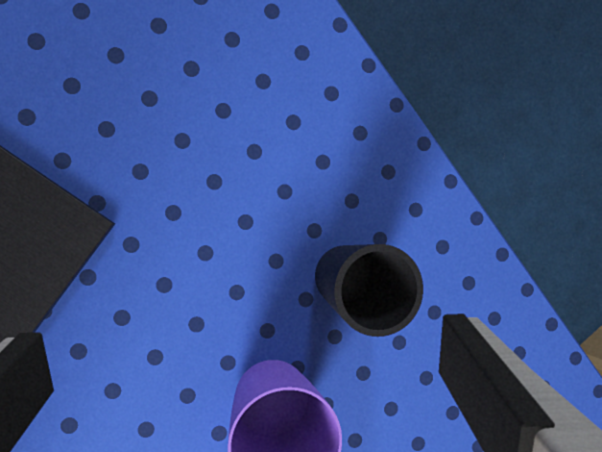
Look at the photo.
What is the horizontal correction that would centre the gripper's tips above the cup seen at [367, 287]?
8.0 centimetres.
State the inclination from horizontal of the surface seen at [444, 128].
0 degrees.
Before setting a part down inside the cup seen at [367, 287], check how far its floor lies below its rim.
7.0 centimetres.
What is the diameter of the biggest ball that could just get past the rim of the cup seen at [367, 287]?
4.4 centimetres.
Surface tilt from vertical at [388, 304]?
3 degrees.
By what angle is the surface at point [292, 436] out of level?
84 degrees.
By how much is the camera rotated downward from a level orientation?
80 degrees.
